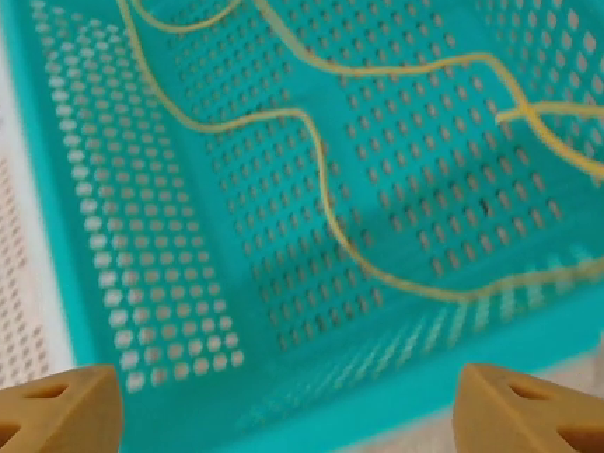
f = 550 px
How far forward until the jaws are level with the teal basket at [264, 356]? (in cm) About 17.2 cm.
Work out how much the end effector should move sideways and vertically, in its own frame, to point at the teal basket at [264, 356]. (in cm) The gripper should go 1.4 cm left and 15.5 cm down.
